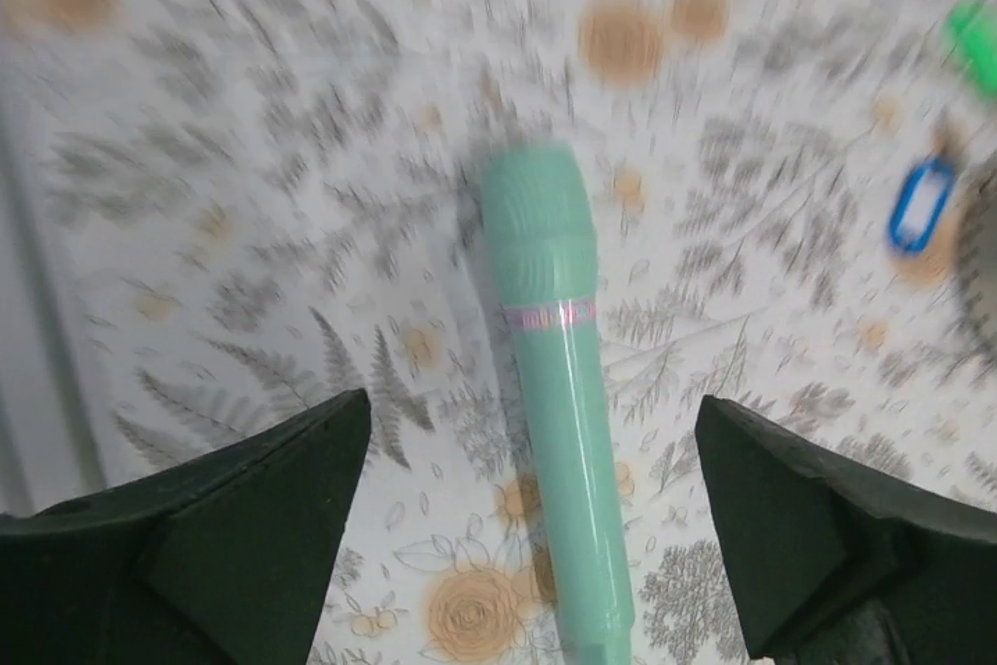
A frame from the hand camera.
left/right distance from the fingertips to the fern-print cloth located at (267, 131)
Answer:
Left: 11.0 cm.
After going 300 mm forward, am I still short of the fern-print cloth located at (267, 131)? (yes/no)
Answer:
No.
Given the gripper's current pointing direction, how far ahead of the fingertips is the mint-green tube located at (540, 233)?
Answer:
9.0 cm.
